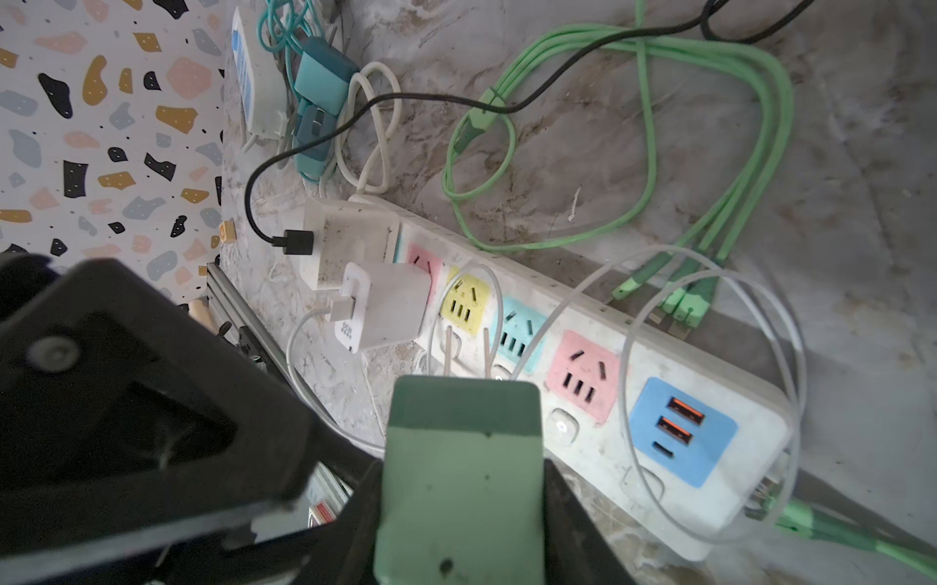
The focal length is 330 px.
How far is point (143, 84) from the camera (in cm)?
51.2
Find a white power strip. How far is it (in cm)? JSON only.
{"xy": [558, 355], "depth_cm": 17.4}
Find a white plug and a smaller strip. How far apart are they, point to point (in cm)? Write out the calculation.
White plug: pixel (386, 308), depth ≈ 20.4 cm
Smaller strip: pixel (250, 76), depth ≈ 30.8 cm
Gap in the image plane ≈ 25.0 cm
Depth gap = 30.8 − 20.4 = 10.4 cm
Distance = √(gap in the image plane² + depth gap²) = √(25.0² + 10.4²) = 27.1 cm
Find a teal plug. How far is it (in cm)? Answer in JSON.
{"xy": [322, 76], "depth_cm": 28.7}
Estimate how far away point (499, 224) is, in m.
0.23
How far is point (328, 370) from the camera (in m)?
0.40
